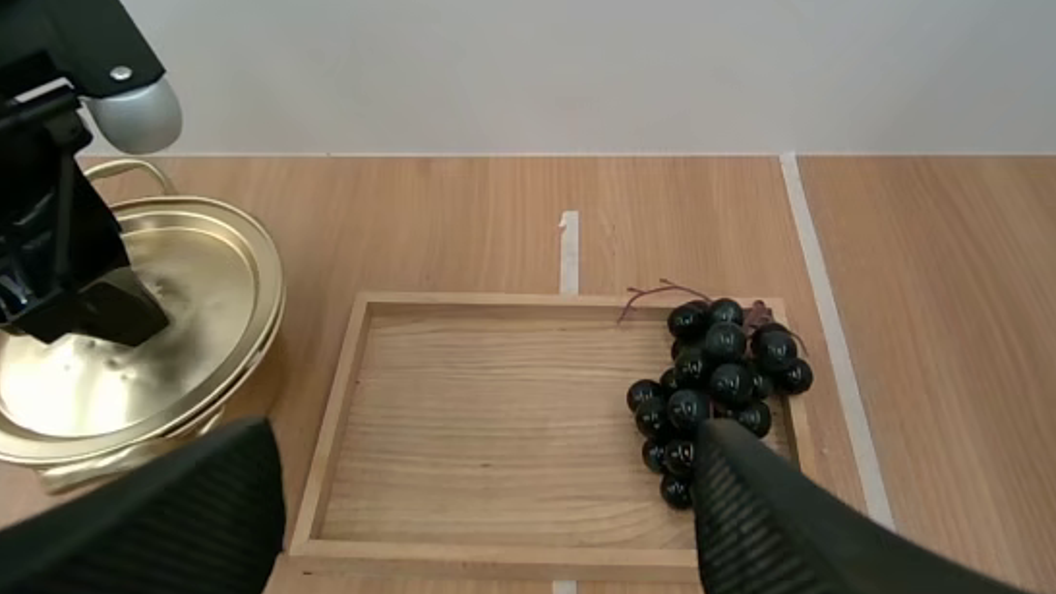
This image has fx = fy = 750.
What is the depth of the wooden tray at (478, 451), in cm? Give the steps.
Real span: about 16.1 cm
Opposite edges: (491, 575), (498, 294)
Span in the image = sqrt((498 - 491)^2 + (575 - 294)^2) = 281 px
Depth = focal length * real span / span in the image = 750 * 16.1 / 281 = 43.0 cm
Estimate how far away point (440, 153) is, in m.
0.58
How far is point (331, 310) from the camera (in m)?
0.48
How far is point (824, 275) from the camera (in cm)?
49.7
